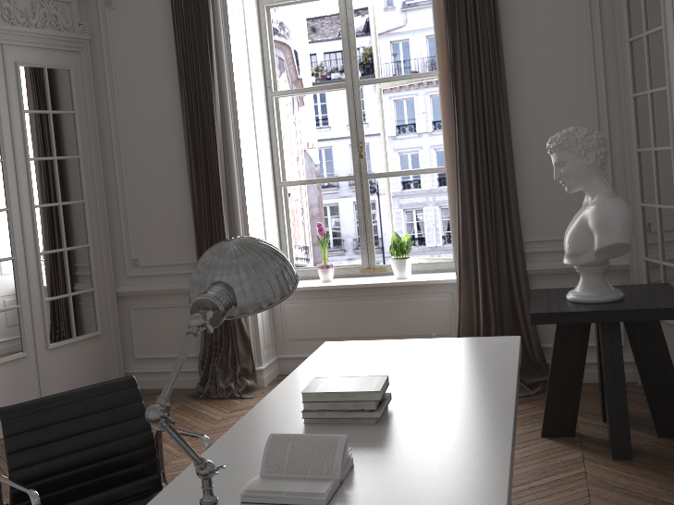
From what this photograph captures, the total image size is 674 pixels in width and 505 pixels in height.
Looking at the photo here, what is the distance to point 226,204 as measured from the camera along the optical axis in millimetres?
5908

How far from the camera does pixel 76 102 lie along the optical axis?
19.5 ft

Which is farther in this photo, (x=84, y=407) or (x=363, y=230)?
(x=363, y=230)

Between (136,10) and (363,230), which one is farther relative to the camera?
(363,230)

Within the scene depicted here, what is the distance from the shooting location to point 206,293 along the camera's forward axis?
1.47 m

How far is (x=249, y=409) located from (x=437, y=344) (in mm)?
2267

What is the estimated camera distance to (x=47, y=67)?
5.72m

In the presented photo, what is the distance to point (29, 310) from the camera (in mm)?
5554

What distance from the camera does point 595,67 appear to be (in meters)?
5.35

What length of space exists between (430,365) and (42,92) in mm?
3787

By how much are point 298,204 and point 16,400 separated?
462 cm

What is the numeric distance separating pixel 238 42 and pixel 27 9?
1518 millimetres

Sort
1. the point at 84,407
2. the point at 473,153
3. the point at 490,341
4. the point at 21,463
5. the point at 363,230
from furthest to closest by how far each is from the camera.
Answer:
the point at 363,230 > the point at 473,153 > the point at 490,341 > the point at 84,407 > the point at 21,463

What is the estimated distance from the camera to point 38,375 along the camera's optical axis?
5614 mm

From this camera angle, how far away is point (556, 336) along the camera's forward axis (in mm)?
4519

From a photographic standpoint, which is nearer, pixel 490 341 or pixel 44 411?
pixel 44 411

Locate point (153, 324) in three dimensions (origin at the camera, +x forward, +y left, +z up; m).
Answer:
(6.29, 1.42, -0.56)

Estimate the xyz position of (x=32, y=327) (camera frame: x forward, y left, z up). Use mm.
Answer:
(5579, 2110, -524)

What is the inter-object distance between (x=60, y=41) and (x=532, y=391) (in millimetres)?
4114

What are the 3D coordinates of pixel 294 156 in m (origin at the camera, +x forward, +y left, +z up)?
(9.39, 0.49, 1.11)

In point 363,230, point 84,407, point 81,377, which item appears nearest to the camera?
point 84,407

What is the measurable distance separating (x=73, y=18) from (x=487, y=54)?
303cm

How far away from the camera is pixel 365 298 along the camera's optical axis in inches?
246
